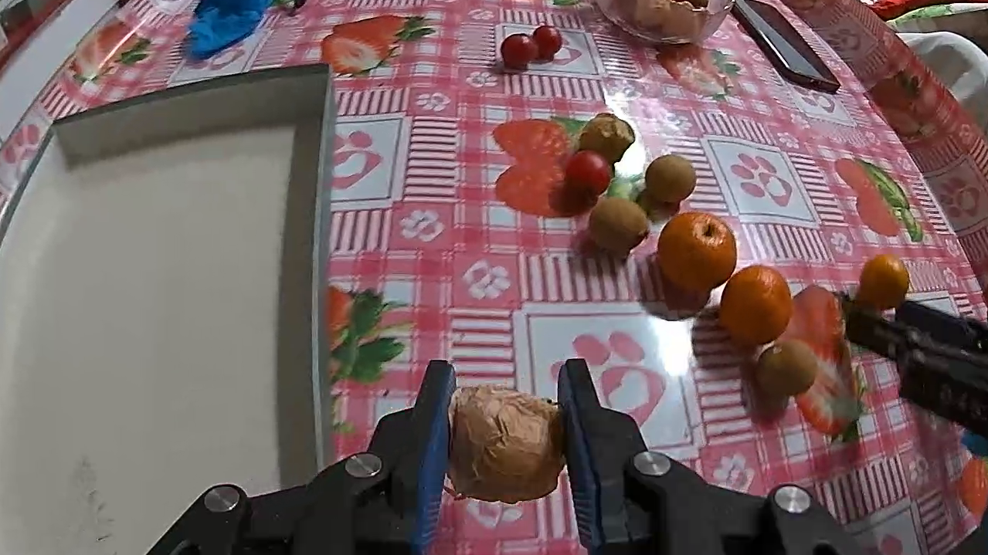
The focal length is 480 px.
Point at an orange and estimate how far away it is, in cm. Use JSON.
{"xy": [698, 256], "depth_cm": 19.2}
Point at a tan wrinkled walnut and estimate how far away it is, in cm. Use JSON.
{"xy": [505, 455], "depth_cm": 9.2}
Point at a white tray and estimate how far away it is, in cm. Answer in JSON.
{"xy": [144, 357], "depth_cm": 16.0}
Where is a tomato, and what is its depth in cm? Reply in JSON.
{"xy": [591, 173], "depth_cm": 22.6}
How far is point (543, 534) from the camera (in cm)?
14.7
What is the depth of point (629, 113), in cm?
28.4
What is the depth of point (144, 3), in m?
0.300
